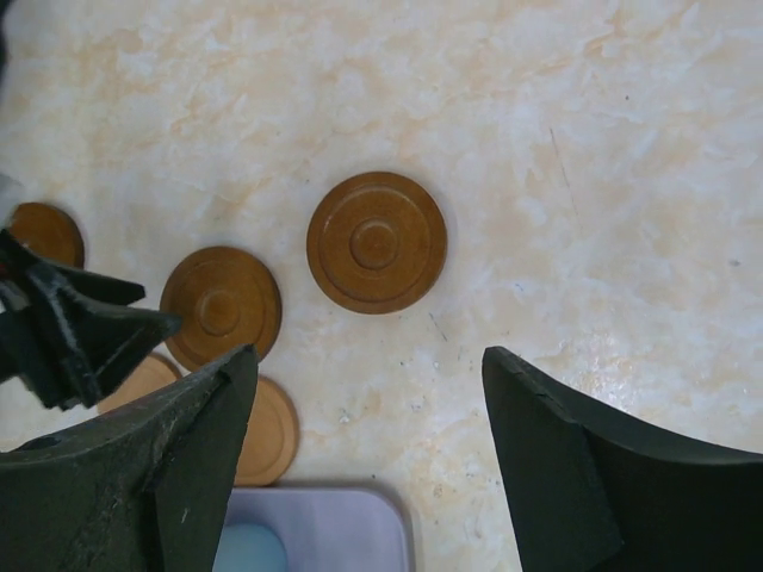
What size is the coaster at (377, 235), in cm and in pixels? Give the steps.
True span: about 10.7 cm
Edge pixels: (376, 173), (376, 314)
Span in the image = 314 - 173 = 141 px
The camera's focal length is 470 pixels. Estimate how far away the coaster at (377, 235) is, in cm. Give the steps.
Distance = focal length * true span / span in the image = 470 * 10.7 / 141 = 35.7 cm
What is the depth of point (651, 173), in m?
0.321
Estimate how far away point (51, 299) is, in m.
0.244
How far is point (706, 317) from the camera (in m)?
0.307
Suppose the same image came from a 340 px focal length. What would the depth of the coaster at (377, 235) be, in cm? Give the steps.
Distance = focal length * true span / span in the image = 340 * 10.7 / 141 = 25.8 cm
